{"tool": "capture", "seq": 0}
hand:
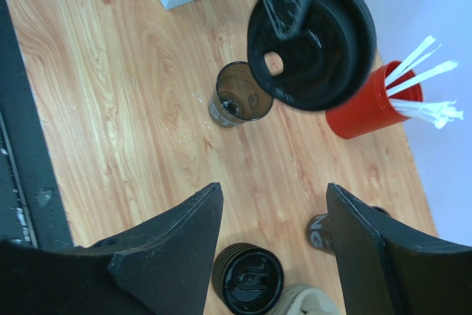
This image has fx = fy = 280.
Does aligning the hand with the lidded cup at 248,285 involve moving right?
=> No
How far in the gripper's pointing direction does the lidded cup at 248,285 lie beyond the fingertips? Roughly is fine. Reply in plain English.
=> Estimated 0.03 meters.
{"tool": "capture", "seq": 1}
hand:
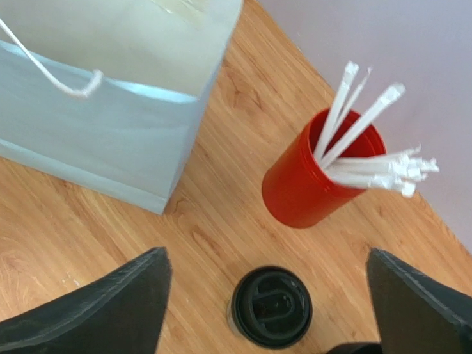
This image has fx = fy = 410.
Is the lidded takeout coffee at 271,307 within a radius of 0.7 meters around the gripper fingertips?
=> Yes
